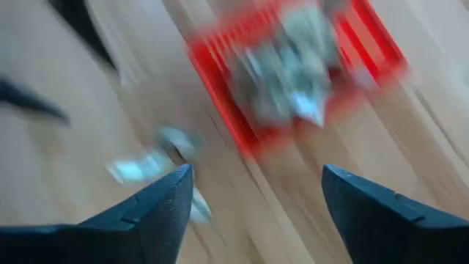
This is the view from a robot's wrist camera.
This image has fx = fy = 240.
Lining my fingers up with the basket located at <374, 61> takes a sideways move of 11 centimetres to the right.
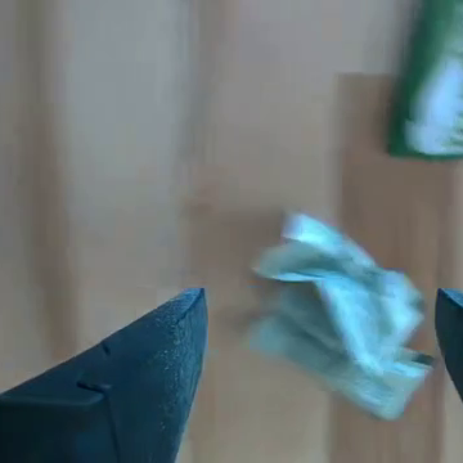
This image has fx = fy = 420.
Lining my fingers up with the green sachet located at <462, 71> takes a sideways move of 4 centimetres to the right.
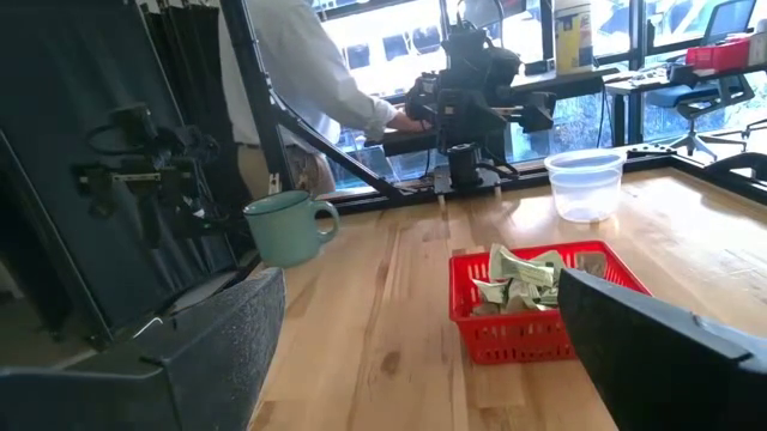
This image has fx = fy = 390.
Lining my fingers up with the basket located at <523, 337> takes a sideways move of 10 centimetres to the right.
